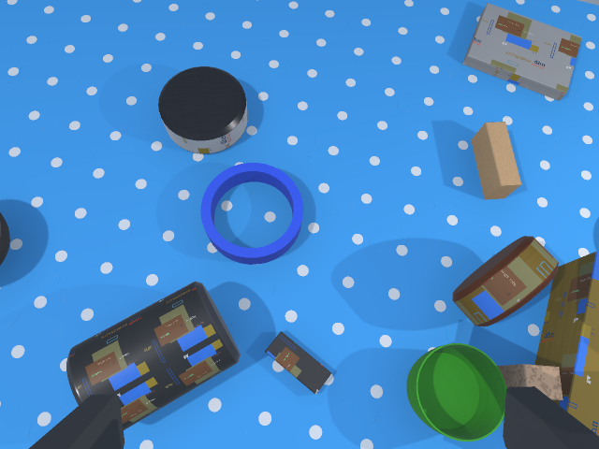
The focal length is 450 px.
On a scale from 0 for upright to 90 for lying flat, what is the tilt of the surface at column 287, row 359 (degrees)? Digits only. 90
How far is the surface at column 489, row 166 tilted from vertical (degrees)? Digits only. 0
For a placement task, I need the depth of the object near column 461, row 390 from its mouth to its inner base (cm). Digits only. 4.0
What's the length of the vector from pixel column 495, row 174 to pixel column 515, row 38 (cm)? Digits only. 18.7
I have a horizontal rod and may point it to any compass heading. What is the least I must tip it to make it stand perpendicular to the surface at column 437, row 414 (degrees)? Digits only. 90
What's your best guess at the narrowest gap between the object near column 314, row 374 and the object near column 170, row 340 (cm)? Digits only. 2.3
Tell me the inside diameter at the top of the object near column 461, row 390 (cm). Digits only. 6.9
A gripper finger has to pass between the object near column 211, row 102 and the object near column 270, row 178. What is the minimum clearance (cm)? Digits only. 3.0
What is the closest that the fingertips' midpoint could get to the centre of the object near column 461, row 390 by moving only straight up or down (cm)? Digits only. 13.7
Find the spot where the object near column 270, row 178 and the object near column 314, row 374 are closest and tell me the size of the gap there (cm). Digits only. 6.5
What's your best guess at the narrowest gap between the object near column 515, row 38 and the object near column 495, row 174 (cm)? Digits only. 8.1
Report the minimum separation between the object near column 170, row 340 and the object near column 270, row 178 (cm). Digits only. 3.7
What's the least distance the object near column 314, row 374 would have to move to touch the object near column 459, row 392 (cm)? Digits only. 6.4
